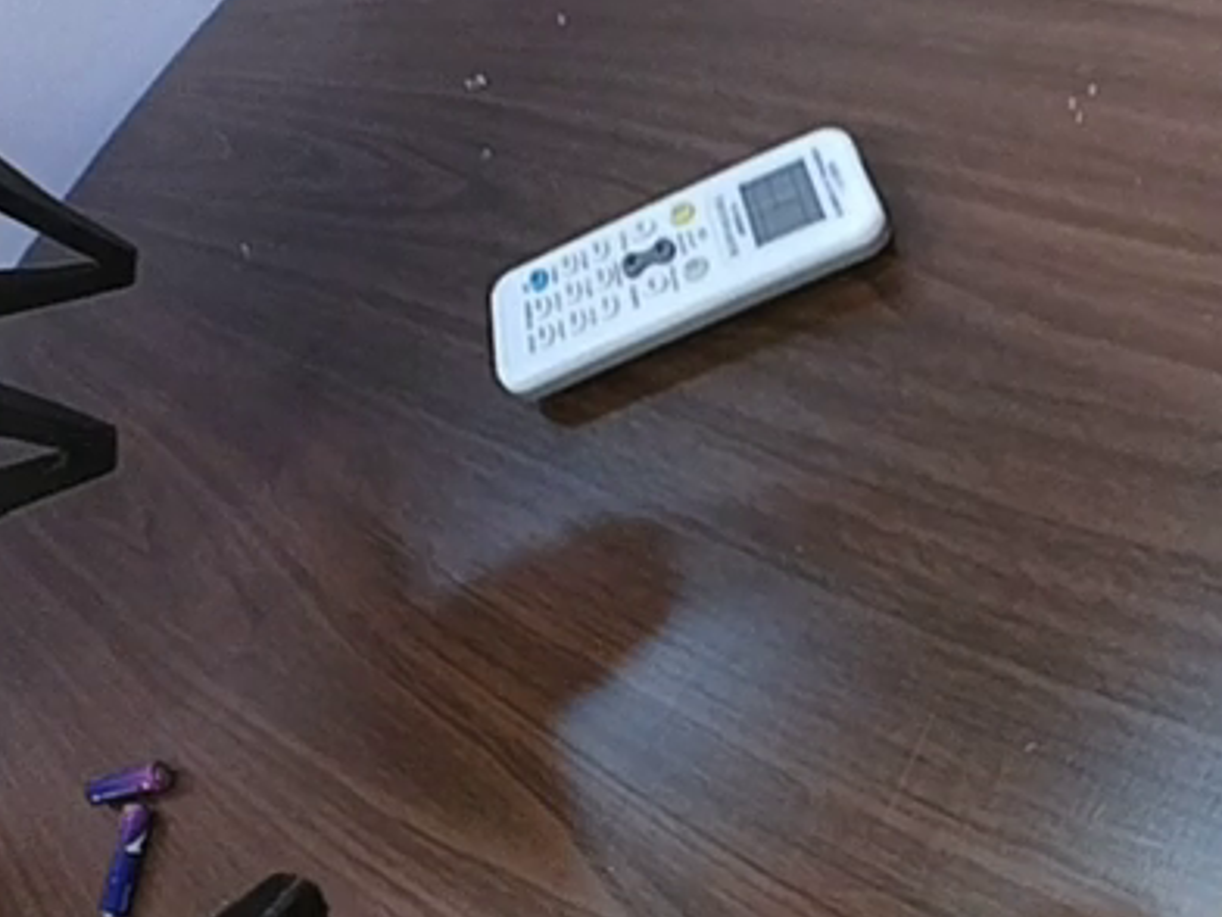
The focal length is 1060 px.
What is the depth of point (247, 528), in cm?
36.8
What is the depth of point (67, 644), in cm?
37.8
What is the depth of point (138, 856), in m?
0.304
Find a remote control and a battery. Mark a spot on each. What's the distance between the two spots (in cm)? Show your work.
Remote control: at (784, 219), depth ≈ 31.9 cm
Battery: at (116, 899), depth ≈ 29.3 cm
Gap in the image plane ≈ 32.8 cm
Depth gap = 31.9 - 29.3 = 2.6 cm
Distance = √(gap in the image plane² + depth gap²) = √(32.8² + 2.6²) = 32.9 cm
